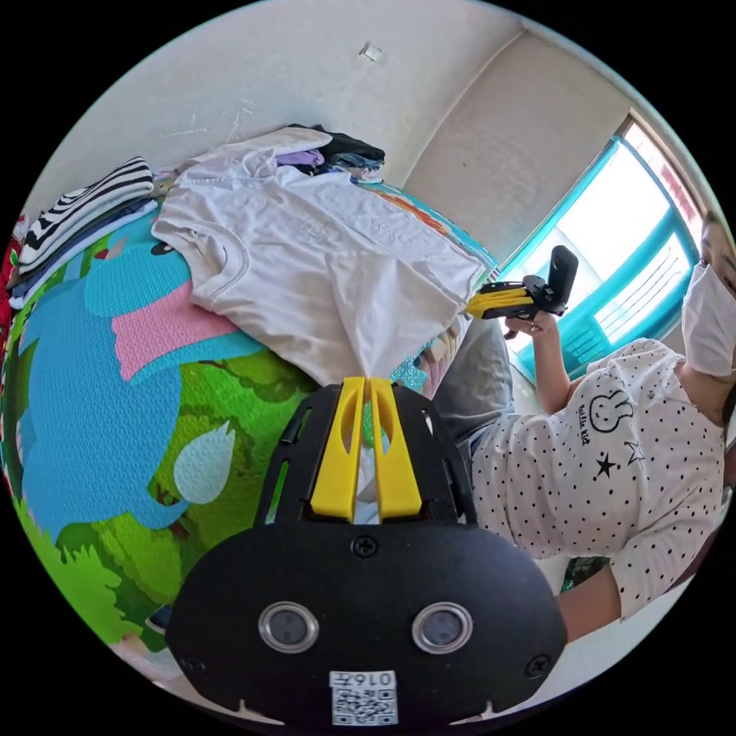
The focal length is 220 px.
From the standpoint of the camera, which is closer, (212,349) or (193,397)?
(193,397)

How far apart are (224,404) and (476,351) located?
61.5 cm

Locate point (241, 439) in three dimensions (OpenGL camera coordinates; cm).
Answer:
(-10.2, -5.7, -15.1)

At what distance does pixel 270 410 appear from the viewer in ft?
0.57

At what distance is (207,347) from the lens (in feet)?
0.57

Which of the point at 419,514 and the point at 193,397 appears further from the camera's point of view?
the point at 193,397

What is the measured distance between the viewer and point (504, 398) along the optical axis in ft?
1.80

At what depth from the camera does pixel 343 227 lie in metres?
0.37

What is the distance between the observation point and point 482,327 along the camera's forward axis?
0.59m

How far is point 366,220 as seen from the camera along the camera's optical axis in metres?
0.45

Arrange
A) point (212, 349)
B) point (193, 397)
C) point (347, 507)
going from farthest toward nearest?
point (212, 349)
point (193, 397)
point (347, 507)

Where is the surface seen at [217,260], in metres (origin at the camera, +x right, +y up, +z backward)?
(-0.194, 0.140, -0.220)

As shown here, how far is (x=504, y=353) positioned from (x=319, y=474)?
67.2cm

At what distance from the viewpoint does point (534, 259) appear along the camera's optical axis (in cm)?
144.1

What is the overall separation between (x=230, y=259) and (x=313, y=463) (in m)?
0.28

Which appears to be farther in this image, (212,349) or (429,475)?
(212,349)

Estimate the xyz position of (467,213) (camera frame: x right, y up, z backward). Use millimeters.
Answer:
(776, 1217, -1355)

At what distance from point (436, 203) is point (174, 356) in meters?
1.98

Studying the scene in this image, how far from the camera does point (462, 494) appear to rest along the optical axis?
0.06 metres

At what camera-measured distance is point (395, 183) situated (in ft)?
4.46

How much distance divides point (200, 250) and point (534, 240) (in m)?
2.01

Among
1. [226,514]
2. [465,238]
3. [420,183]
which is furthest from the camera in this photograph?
[420,183]

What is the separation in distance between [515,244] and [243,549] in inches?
78.66
